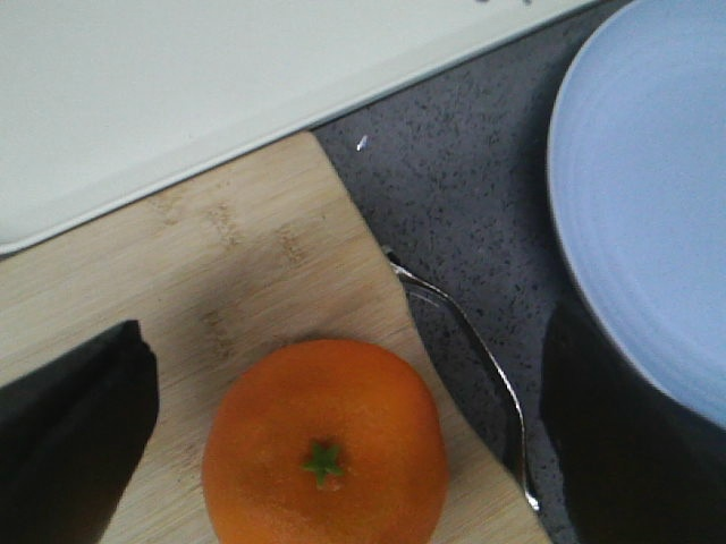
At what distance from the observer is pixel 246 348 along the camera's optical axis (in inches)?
8.22

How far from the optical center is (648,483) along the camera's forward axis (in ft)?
0.242

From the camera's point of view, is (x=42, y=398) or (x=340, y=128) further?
(x=340, y=128)

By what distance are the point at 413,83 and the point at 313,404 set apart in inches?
6.64

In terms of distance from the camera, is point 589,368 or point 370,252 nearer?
point 589,368

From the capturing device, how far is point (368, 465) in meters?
0.149

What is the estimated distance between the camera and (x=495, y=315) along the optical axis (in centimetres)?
23.7

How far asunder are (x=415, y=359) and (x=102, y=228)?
0.427 feet

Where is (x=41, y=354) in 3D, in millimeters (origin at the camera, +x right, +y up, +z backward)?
(-115, -38, -200)

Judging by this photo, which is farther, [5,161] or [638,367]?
[5,161]

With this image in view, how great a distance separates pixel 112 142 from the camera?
0.241 m

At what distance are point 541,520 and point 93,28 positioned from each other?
284mm

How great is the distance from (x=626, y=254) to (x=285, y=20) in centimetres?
19.1

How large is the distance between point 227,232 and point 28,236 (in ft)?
0.241

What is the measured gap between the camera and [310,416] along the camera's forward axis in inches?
6.04

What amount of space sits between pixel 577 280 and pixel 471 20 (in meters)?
0.143

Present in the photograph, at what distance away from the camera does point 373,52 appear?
0.266m

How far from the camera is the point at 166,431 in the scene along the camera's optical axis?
0.198 meters

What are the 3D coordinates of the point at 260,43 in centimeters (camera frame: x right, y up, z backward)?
(-4.9, 9.5, -26.2)

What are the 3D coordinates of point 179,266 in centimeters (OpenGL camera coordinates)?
(-7.1, -0.8, -21.4)

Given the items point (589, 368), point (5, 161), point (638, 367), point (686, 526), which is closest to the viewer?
point (686, 526)

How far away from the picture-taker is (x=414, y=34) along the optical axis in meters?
0.272

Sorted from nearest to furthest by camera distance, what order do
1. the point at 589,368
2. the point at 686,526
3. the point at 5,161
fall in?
1. the point at 686,526
2. the point at 589,368
3. the point at 5,161
